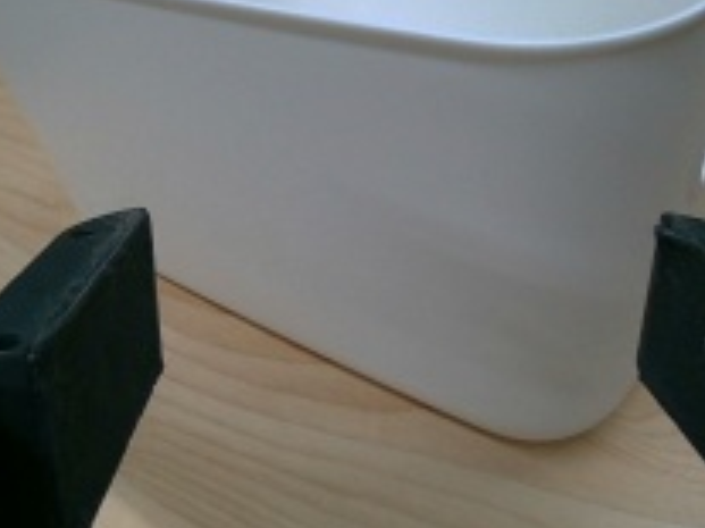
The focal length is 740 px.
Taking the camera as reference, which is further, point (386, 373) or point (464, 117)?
point (386, 373)

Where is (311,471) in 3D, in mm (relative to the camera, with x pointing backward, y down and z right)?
(-244, 68, -13)

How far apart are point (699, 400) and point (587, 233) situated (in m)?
0.071

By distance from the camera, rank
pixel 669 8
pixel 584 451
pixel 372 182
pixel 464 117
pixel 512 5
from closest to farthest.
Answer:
1. pixel 464 117
2. pixel 372 182
3. pixel 584 451
4. pixel 669 8
5. pixel 512 5

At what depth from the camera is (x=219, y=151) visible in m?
0.205

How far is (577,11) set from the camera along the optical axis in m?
0.307

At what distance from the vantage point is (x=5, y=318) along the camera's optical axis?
7.3 cm

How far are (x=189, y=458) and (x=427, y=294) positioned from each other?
11.1 centimetres

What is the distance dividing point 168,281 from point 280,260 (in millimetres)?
103

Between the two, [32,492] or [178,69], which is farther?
[178,69]

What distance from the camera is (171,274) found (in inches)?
11.61

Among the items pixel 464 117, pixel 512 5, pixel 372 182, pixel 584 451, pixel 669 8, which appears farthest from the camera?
pixel 512 5

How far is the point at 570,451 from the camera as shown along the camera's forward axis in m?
0.236

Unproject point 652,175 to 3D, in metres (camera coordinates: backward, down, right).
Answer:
(-0.153, -0.018, 0.062)

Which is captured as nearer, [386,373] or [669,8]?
[386,373]

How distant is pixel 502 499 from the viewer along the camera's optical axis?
228 millimetres

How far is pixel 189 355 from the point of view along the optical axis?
0.286 m

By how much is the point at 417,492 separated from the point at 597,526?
53mm

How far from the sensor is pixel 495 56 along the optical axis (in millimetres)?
131

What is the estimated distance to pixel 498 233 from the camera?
6.53 inches

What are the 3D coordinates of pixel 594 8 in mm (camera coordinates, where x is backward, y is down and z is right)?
(-302, -106, 100)

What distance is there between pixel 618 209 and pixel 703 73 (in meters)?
0.031

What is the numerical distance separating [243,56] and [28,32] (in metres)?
0.094
